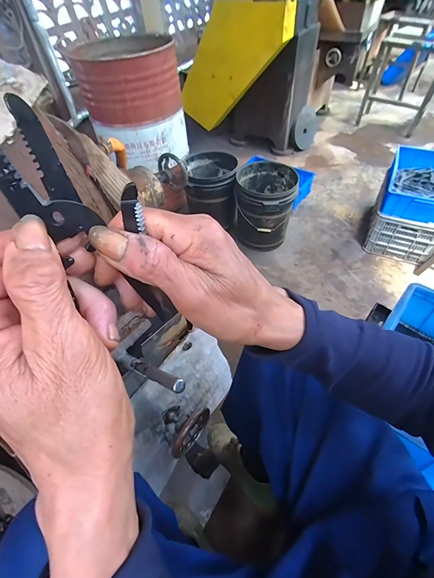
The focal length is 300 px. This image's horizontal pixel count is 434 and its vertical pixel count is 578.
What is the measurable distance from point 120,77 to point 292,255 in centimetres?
137.6

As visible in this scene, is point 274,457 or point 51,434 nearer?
point 51,434

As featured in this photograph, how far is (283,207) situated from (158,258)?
1.648 metres

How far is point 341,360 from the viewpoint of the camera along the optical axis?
238 mm

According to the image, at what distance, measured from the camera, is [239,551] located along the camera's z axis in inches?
25.05

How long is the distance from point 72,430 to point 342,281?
1.830 metres

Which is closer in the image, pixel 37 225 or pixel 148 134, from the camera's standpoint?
pixel 37 225

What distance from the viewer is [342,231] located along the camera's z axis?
2.065 meters

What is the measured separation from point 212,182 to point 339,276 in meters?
0.945

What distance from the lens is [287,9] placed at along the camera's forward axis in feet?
6.222

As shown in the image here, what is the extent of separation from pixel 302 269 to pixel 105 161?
148.3 centimetres

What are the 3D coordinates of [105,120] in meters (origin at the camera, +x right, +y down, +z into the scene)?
(-0.674, -1.021, 1.811)

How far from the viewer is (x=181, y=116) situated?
1.925 meters

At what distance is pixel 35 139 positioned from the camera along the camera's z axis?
0.427ft

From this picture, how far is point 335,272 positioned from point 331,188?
0.957 metres

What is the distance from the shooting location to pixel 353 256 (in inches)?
75.03

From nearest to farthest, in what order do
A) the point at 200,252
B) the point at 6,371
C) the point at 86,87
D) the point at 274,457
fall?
the point at 6,371 < the point at 200,252 < the point at 274,457 < the point at 86,87

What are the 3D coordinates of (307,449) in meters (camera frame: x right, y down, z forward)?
(0.117, 0.207, 0.388)

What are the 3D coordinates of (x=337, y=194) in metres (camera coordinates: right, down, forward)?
(0.954, -0.749, 2.368)

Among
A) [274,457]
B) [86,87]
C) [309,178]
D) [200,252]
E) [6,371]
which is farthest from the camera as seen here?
[309,178]

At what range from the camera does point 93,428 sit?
12.5 cm

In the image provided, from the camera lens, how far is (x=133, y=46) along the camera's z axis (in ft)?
6.000

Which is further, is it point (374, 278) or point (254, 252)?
point (254, 252)
